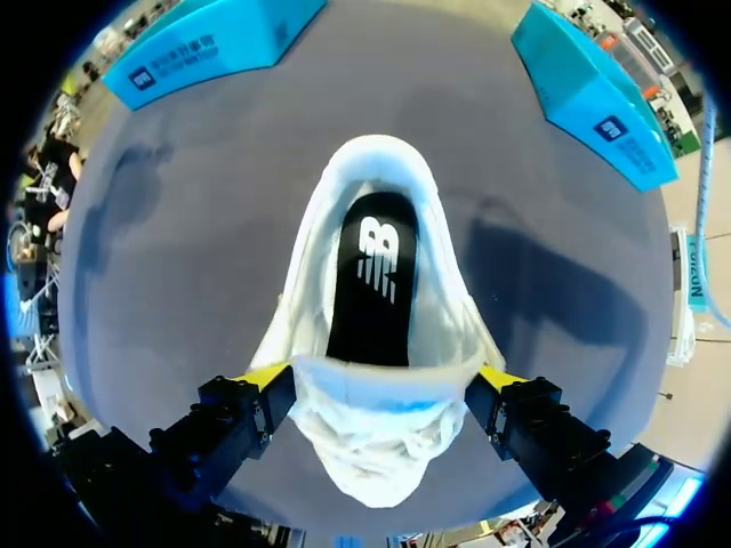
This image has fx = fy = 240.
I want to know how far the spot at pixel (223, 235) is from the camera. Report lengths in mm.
approximately 195 mm

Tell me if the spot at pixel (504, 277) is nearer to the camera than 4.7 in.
no

